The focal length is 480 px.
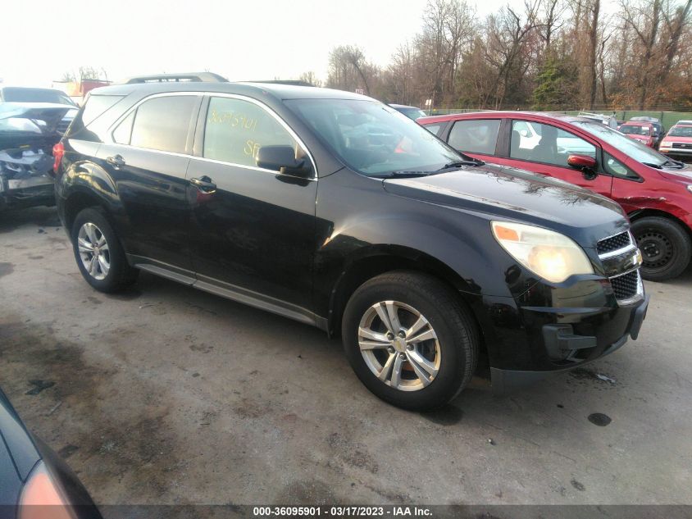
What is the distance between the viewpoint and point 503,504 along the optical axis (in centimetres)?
216

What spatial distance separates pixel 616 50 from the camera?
3917cm

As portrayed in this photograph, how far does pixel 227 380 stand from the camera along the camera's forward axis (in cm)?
312

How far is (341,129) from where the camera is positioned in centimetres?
328

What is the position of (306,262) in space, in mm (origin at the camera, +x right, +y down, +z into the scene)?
(-247, 20, 2990)

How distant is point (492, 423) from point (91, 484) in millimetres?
2075

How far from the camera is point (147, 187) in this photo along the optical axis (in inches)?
147

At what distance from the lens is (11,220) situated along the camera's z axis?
7.46 m

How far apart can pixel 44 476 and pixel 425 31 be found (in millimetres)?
50973

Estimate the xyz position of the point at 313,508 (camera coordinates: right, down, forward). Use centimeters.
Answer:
(-14, 110, 213)

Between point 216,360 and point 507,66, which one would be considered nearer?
point 216,360

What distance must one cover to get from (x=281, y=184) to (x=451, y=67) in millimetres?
48140

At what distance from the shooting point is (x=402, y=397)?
275cm

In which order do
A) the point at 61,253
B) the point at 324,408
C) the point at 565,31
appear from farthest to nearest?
the point at 565,31
the point at 61,253
the point at 324,408

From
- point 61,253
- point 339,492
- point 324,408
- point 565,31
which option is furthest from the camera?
point 565,31

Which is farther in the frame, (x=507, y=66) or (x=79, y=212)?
(x=507, y=66)

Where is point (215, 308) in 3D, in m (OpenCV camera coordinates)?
(-1.15, 0.43, 4.23)

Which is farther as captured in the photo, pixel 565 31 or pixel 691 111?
pixel 565 31

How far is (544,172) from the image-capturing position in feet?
17.6

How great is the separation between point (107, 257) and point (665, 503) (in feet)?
14.1

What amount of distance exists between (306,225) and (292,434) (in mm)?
1204

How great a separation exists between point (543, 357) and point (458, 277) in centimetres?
57

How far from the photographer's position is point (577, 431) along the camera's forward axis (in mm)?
2671
